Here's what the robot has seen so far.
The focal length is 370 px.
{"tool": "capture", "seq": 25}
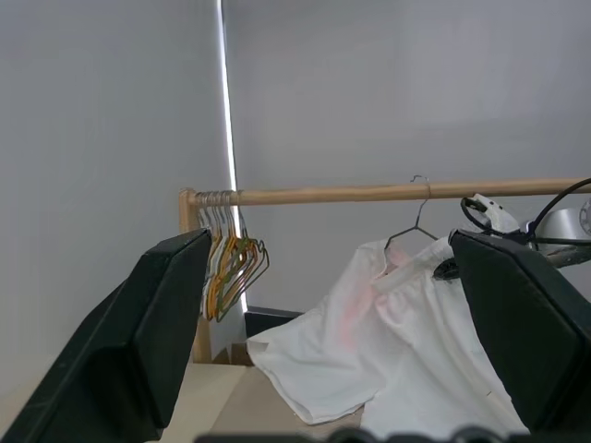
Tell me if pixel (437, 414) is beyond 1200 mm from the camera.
No.
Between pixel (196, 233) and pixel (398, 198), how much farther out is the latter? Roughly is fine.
About 490 mm further away.
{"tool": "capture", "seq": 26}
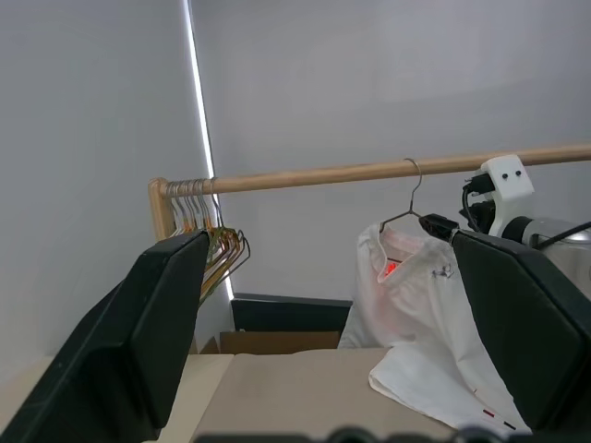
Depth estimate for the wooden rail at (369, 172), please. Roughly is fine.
The camera is 569 mm from the wooden rail at (369, 172).
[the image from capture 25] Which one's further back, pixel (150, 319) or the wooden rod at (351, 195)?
The wooden rod at (351, 195) lies farther out.
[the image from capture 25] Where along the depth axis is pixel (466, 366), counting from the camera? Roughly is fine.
The depth is 492 mm.
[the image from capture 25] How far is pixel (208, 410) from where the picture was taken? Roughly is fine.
I'd say 555 mm.
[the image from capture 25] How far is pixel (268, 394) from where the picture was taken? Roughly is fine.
Looks like 587 mm.
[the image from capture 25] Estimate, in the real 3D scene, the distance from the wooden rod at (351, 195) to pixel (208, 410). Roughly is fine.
Around 409 mm, point to point.
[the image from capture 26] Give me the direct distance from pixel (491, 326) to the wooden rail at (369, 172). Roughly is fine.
It comes to 500 mm.
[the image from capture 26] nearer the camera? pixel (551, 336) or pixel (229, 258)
pixel (551, 336)
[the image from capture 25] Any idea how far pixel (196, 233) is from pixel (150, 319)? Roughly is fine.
Straight line: 35 mm.
